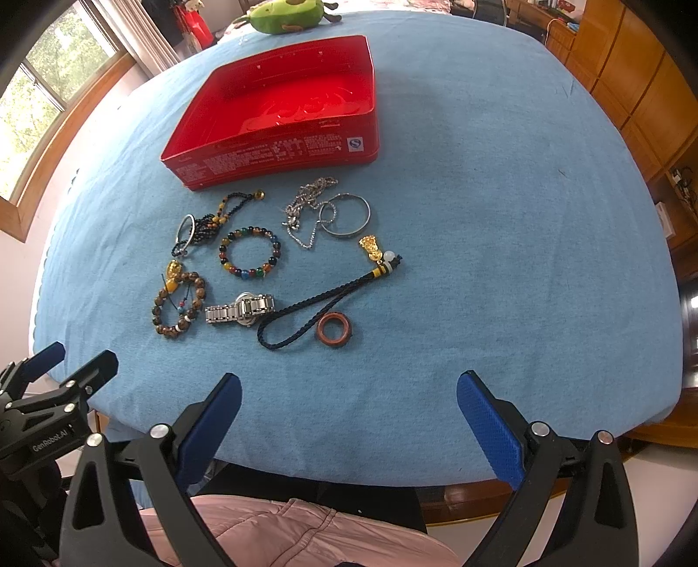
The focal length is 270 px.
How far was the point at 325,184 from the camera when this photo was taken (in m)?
0.254

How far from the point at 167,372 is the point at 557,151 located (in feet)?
1.827

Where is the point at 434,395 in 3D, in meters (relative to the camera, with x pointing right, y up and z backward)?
(0.069, -0.081, -0.202)

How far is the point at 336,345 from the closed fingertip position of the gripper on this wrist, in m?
0.091

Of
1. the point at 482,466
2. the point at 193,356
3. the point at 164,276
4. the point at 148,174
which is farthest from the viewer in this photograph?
the point at 148,174

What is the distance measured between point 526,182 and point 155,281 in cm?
44.9

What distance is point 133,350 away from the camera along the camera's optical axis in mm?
243

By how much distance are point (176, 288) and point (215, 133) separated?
0.780 ft

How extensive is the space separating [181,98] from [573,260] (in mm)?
731

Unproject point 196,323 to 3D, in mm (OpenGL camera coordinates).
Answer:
(-156, -27, -241)

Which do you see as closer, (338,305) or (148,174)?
(338,305)

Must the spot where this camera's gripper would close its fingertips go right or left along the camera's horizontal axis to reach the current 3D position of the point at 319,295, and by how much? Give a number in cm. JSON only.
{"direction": "left", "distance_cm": 2.7}

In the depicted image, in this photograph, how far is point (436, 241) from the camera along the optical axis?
23.2 cm

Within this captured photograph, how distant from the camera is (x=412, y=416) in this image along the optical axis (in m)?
0.199

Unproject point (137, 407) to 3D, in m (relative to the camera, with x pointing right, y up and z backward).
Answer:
(-0.254, -0.132, -0.225)

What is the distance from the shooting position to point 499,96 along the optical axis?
0.272 meters

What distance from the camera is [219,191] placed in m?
0.276

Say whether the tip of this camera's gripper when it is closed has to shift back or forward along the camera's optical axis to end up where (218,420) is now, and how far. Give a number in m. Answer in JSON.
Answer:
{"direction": "back", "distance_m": 0.044}

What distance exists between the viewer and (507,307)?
0.691 ft

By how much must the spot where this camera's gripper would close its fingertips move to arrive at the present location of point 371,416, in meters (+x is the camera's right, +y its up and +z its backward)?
(0.017, -0.061, -0.074)

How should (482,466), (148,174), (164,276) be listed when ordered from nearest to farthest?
1. (482,466)
2. (164,276)
3. (148,174)

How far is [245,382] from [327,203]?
0.185 meters

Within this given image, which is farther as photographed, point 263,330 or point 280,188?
point 280,188

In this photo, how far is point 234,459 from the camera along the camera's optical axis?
8.12 inches

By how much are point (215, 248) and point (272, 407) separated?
17.3cm

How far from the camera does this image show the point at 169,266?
0.252 metres

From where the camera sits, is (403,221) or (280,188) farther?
(280,188)
